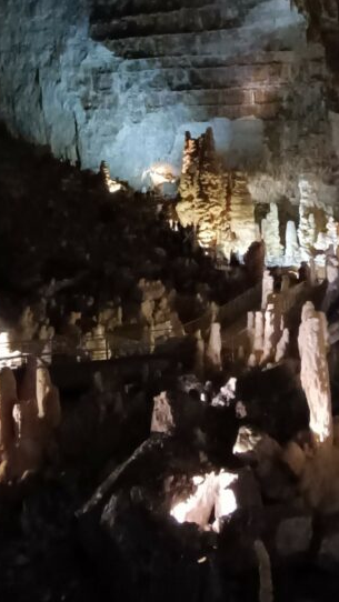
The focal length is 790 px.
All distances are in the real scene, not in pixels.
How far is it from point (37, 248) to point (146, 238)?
8.74 ft

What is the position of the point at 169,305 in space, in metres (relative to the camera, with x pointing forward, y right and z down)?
(14.06, 0.00, 0.08)

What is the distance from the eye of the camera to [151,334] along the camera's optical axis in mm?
12988

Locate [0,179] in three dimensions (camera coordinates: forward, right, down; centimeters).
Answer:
(1889, -407, -294)

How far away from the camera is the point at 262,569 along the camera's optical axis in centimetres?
606

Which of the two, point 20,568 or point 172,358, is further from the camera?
point 172,358

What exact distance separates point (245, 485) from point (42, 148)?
56.3 feet

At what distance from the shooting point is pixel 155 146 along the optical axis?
21201 millimetres

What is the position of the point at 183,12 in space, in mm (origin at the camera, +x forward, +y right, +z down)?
(18959, 348, -7184)

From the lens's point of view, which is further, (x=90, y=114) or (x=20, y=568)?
(x=90, y=114)

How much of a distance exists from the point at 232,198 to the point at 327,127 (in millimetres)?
3030

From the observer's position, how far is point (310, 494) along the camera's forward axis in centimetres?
695

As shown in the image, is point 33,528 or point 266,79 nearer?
point 33,528

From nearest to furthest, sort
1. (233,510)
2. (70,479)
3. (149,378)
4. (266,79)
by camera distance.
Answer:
(233,510) → (70,479) → (149,378) → (266,79)

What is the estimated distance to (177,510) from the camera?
23.1ft

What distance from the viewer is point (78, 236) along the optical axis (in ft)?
57.1

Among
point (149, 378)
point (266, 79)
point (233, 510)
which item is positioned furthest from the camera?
point (266, 79)

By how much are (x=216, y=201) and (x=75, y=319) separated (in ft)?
24.3

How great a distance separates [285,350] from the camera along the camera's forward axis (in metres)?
9.62

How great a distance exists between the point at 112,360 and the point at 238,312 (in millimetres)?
3075

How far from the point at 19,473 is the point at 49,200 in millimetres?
11137

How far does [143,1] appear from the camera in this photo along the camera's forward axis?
763 inches

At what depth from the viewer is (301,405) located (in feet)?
27.0
